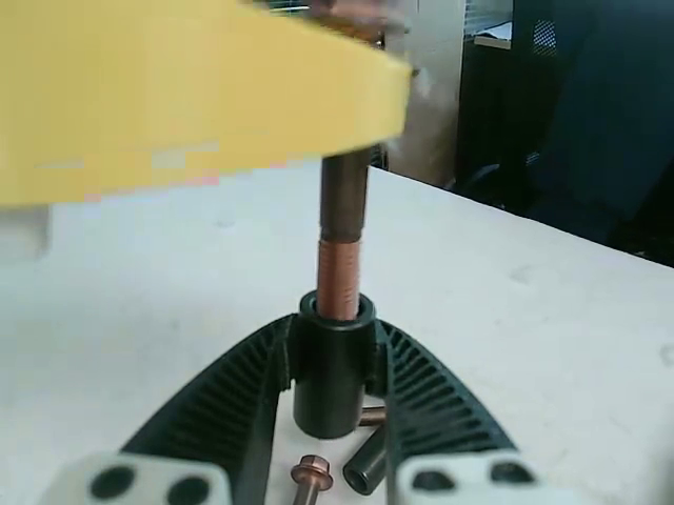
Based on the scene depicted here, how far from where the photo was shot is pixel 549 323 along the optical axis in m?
0.341

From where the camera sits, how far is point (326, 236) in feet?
0.388

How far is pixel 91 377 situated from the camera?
11.29 inches

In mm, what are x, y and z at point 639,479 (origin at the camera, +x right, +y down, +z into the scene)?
(152, 117, 245)

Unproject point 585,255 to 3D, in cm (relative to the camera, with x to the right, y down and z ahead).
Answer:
(20.7, 0.2, 41.5)

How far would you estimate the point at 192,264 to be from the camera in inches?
15.11

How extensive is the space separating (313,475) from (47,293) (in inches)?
9.76

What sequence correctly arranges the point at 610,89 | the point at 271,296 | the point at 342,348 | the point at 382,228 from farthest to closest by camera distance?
1. the point at 610,89
2. the point at 382,228
3. the point at 271,296
4. the point at 342,348

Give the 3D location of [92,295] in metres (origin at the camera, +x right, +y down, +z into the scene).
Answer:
(-0.186, 0.031, 0.348)

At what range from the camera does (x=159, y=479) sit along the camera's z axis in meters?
0.074

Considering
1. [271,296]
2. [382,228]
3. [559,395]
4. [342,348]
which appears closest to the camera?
[342,348]

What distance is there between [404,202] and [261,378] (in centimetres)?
39.2

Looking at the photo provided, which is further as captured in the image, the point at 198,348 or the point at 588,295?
the point at 588,295

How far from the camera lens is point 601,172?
0.623m

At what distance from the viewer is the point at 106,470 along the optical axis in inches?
2.97

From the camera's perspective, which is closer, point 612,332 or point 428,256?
point 612,332

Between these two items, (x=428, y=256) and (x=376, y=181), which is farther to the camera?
(x=376, y=181)

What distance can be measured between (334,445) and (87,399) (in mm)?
144

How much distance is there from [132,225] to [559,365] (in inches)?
14.30

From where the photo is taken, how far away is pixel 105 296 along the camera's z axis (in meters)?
0.348

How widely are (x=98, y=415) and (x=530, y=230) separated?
1.227 ft

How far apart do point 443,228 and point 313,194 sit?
140 millimetres

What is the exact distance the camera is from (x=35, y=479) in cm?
23.3
